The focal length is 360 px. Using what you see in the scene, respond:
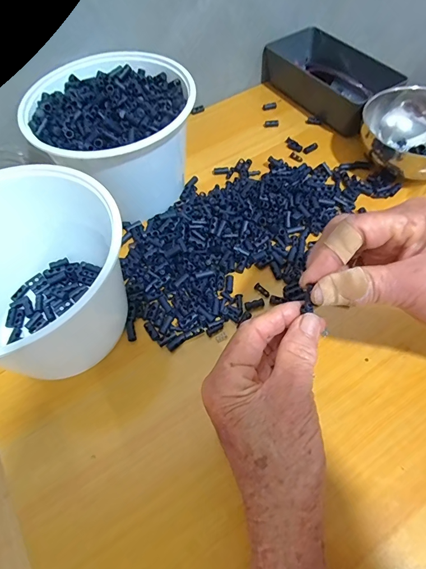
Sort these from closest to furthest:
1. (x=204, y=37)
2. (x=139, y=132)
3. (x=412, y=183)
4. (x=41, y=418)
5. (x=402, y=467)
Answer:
1. (x=402, y=467)
2. (x=41, y=418)
3. (x=139, y=132)
4. (x=412, y=183)
5. (x=204, y=37)

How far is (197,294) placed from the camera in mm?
345

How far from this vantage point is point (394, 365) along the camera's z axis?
12.15 inches

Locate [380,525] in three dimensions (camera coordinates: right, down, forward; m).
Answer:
(0.117, 0.169, 0.251)

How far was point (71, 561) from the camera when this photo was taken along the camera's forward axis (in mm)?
242

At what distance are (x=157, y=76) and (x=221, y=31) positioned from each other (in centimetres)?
13.9

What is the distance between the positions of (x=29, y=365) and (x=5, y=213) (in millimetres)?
135

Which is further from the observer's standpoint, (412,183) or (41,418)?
(412,183)

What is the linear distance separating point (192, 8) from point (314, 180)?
0.242 meters

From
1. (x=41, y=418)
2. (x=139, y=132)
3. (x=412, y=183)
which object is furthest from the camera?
(x=412, y=183)

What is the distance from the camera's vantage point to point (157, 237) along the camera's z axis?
376 mm

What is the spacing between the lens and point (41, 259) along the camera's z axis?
365 mm

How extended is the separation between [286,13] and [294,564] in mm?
590

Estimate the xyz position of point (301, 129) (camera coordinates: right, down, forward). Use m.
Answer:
(0.118, -0.206, 0.477)

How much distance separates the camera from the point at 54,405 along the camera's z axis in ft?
1.000

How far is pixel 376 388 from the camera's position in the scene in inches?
11.79

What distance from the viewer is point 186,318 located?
0.332 m

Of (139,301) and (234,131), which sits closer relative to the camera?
(139,301)

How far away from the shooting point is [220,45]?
46.5cm

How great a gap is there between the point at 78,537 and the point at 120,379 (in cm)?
11.5

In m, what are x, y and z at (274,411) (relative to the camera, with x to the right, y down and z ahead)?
(0.033, 0.069, 0.195)

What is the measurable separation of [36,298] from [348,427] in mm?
306

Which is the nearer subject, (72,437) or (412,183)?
(72,437)
